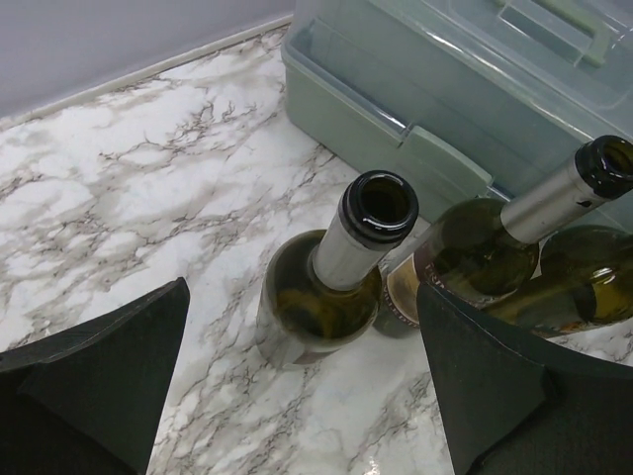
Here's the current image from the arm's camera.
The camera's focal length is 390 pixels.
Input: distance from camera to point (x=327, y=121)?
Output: I'd say 45.0 cm.
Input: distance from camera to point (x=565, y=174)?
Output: I'd say 18.9 cm.
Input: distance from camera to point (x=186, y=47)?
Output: I'd say 52.7 cm.
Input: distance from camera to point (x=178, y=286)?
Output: I'd say 14.2 cm.
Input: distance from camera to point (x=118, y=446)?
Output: I'd say 9.8 cm.
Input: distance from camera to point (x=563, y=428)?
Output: I'd say 6.3 cm.
